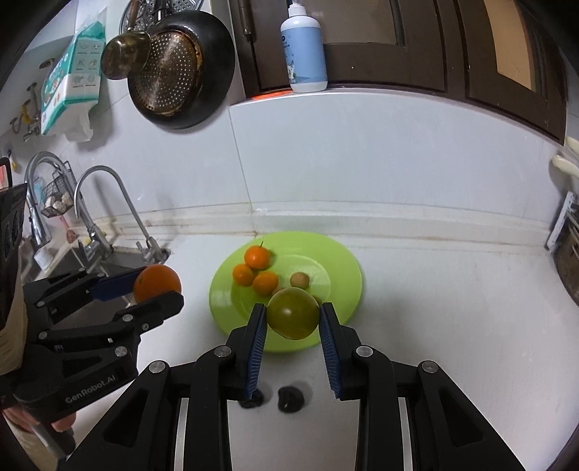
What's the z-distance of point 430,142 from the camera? 26.3 cm
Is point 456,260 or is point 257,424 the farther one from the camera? point 456,260
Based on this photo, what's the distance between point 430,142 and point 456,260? 20.1 cm
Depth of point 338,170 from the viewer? 33.2 cm
